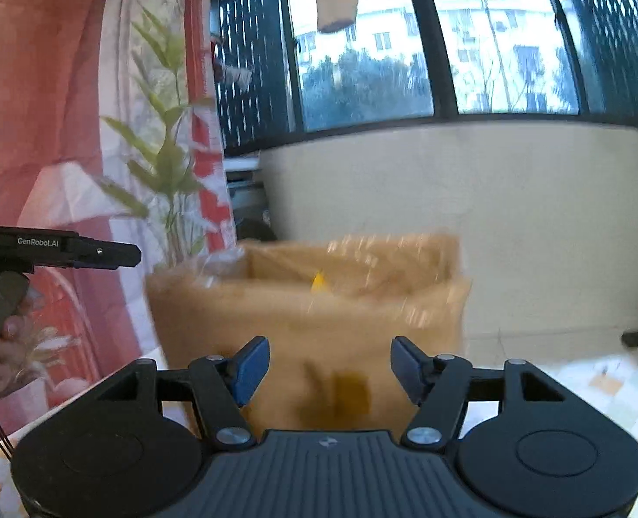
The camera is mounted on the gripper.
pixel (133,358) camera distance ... 62 centimeters
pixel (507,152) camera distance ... 117 centimeters
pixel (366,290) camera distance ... 39 centimeters
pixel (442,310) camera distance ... 18 centimeters
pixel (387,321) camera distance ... 19 centimeters
